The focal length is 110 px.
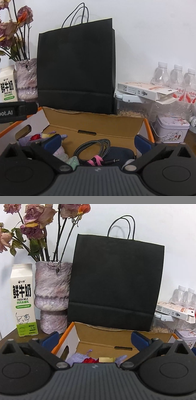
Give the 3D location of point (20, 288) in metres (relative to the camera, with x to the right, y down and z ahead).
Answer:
(-0.223, -0.039, 0.267)

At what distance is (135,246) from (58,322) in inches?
12.89

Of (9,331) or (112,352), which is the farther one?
(9,331)

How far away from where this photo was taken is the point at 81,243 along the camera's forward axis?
277 millimetres

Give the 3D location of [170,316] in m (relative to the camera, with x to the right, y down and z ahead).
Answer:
(0.224, 0.045, 0.296)

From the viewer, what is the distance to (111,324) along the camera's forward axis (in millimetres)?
318

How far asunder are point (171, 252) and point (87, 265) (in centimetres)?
34.0

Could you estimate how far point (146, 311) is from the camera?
0.30m

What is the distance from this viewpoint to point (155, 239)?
34.1 centimetres

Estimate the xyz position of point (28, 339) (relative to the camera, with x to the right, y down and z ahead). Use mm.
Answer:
(-226, 121, 298)

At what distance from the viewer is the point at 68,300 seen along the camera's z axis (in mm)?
314

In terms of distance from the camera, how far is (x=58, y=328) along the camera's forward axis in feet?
1.15

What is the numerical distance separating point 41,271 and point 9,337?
24.8 centimetres

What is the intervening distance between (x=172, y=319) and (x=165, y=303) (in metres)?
0.09

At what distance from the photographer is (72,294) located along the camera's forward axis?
1.015ft

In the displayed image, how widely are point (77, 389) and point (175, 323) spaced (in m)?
0.38

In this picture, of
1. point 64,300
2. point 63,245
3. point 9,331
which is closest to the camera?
point 64,300

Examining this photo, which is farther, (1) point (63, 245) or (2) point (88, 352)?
(1) point (63, 245)

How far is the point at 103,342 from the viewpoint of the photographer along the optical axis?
327 mm

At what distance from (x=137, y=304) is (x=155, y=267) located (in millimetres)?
115

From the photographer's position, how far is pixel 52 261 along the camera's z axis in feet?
0.90

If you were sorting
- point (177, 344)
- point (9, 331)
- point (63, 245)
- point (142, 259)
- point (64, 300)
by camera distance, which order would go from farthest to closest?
point (9, 331) → point (63, 245) → point (64, 300) → point (142, 259) → point (177, 344)

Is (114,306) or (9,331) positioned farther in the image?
(9,331)
